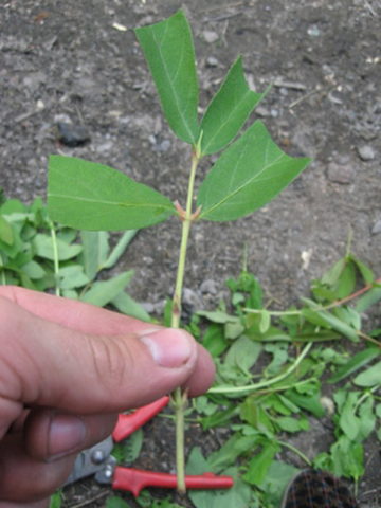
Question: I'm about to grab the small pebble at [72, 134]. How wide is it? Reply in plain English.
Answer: Looks like 2.5 centimeters.

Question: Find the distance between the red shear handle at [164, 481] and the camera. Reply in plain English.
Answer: 83.8 centimeters.

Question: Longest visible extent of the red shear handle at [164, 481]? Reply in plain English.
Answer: Somewhere around 11.0 centimeters.

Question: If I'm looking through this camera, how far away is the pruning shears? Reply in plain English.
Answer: About 84.0 centimeters.

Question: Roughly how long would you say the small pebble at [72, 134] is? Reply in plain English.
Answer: around 3.9 centimeters

